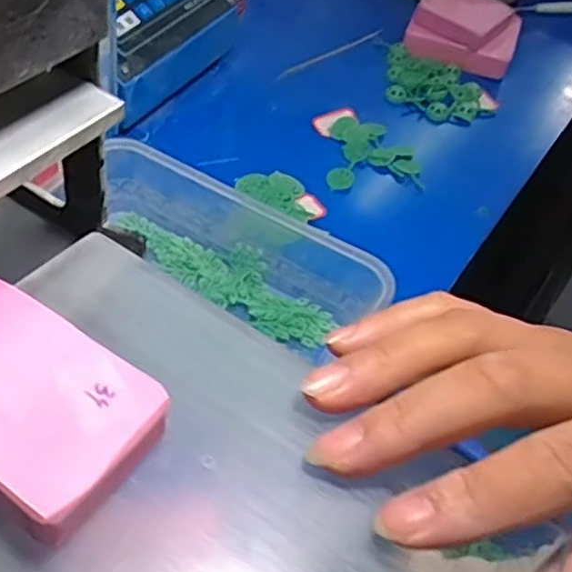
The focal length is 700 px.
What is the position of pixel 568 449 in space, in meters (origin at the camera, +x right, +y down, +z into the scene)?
(0.067, 0.039, 0.179)

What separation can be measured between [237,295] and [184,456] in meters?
0.250

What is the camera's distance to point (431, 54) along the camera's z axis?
66.1 cm

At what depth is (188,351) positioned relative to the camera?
211 millimetres

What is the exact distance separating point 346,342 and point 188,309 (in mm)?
53

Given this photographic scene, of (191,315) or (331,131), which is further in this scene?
(331,131)

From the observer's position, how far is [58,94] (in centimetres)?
19.2

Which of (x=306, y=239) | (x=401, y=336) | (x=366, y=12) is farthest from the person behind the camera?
(x=366, y=12)

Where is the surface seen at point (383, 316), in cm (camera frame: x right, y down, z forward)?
(3.2, 1.0, 23.8)

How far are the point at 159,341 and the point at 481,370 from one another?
0.299ft

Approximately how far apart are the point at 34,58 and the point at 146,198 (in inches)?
12.05

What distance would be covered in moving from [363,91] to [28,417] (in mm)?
502

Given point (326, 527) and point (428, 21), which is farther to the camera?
point (428, 21)

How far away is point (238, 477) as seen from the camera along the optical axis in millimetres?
187

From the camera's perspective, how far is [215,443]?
192mm

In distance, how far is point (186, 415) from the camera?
196 mm

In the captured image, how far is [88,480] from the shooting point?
0.527ft

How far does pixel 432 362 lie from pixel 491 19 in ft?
1.763

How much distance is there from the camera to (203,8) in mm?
568

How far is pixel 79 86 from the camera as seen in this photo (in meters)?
0.194

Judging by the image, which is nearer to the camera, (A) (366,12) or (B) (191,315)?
(B) (191,315)

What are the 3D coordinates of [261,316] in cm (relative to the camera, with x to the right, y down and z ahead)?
(-1.5, 1.8, 42.5)

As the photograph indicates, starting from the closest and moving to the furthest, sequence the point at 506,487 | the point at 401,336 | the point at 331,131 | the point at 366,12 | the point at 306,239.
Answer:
the point at 506,487 → the point at 401,336 → the point at 306,239 → the point at 331,131 → the point at 366,12
